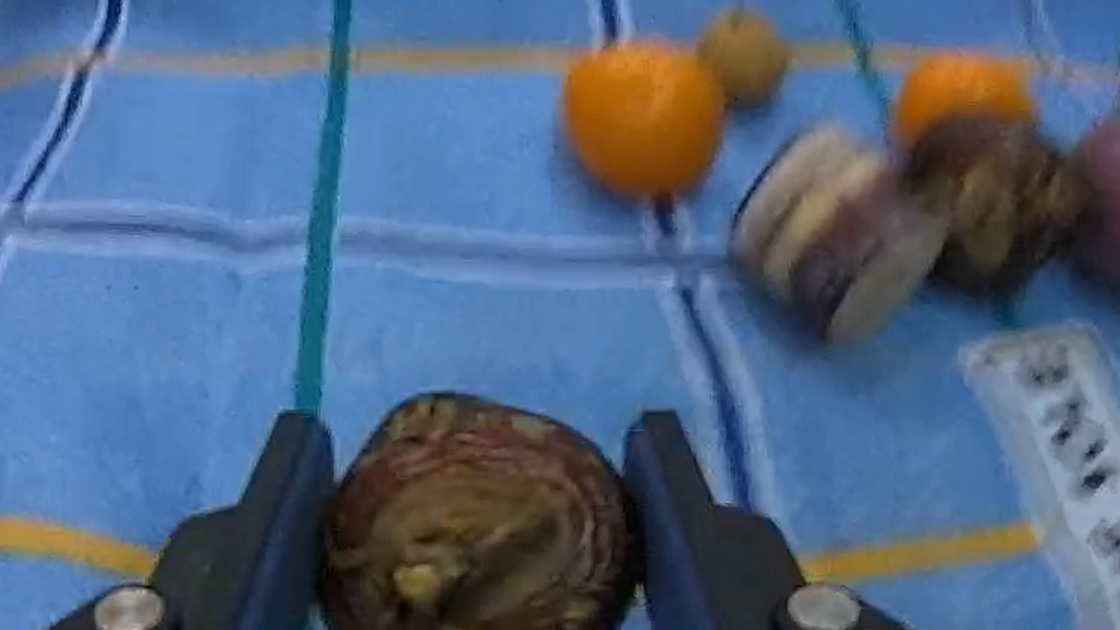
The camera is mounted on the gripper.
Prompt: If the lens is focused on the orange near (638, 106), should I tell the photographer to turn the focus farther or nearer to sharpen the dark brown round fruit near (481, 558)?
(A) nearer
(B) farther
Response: (A)

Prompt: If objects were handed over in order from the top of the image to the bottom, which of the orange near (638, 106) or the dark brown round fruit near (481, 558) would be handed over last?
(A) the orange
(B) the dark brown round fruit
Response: (B)

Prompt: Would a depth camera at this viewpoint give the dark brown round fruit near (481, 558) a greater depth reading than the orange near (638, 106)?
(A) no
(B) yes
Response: (A)

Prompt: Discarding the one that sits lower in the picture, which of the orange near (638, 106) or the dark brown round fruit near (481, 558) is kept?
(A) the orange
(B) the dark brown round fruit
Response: (A)

